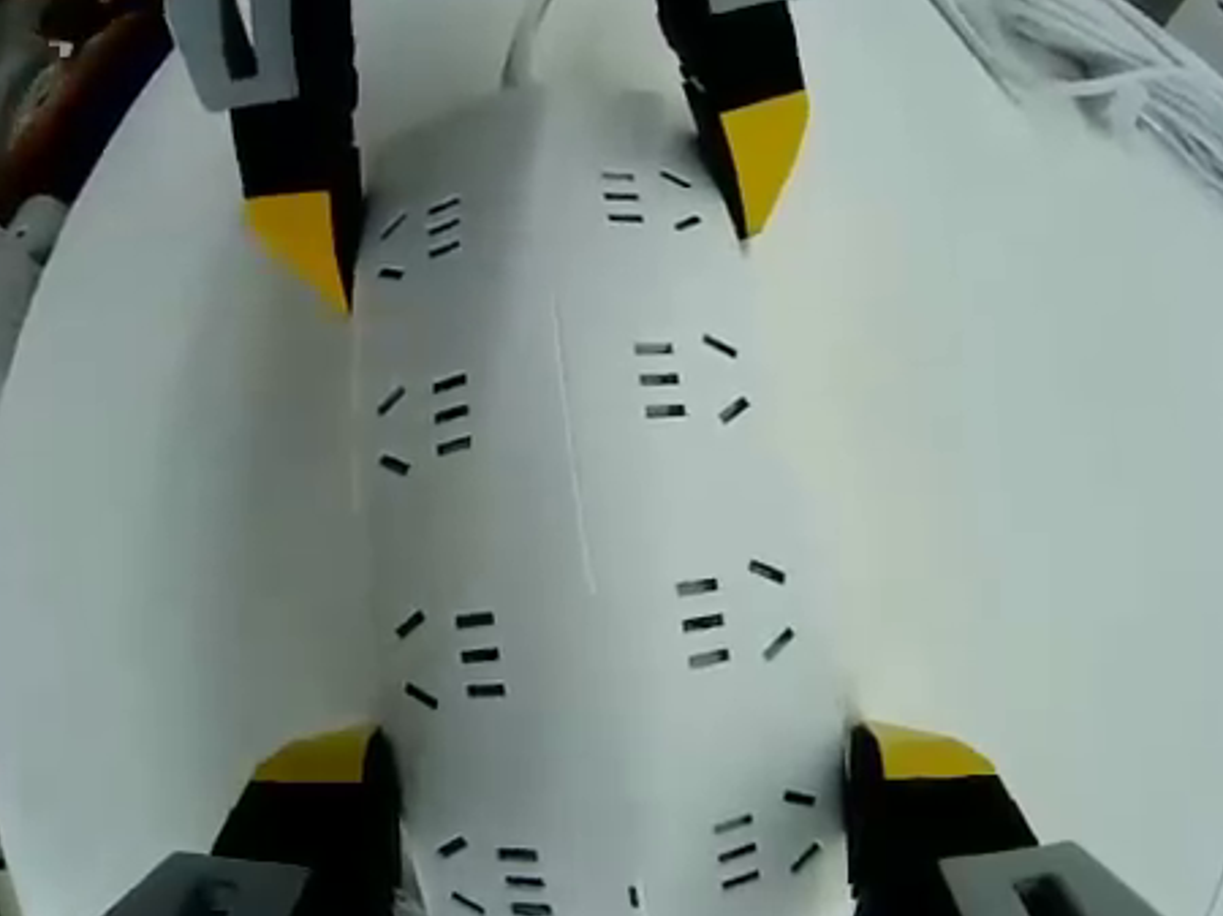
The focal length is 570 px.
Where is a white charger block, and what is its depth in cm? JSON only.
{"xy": [610, 710], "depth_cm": 9.3}
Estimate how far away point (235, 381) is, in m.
0.137
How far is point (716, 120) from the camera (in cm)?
10.4
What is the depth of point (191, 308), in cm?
14.3
